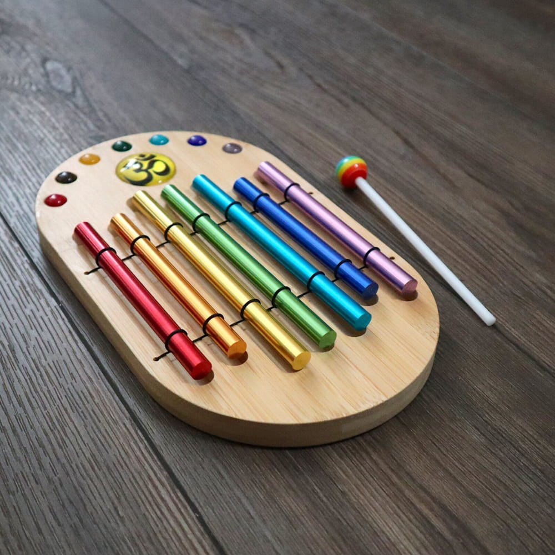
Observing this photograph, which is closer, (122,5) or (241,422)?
(241,422)

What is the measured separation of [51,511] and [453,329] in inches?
14.4

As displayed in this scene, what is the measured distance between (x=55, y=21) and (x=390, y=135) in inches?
22.5

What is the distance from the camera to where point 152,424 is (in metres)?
0.51

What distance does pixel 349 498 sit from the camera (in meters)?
0.47

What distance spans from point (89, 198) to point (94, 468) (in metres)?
0.29

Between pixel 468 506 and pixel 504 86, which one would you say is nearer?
pixel 468 506

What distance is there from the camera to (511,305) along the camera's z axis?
2.04ft

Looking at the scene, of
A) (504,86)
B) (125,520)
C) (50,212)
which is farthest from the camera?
(504,86)

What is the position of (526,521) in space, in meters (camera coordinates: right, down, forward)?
(0.17, 0.17, 0.46)

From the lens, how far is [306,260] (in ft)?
1.99

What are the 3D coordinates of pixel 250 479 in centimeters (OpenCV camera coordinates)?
(-2, 15, 47)

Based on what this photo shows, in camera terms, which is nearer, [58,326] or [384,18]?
[58,326]

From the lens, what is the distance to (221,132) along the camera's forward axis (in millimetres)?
828

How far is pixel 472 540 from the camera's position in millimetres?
445

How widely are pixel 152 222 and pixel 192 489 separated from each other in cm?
28

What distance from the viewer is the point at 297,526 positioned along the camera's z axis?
17.7 inches

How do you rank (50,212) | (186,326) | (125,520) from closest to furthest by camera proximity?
(125,520) < (186,326) < (50,212)

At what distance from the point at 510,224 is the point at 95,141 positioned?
50 cm

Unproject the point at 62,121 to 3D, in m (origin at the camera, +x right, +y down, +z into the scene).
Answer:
(-0.27, -0.20, 0.82)

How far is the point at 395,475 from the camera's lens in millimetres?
480

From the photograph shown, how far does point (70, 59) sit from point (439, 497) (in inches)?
30.9

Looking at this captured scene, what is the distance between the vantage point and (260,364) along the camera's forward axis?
513mm
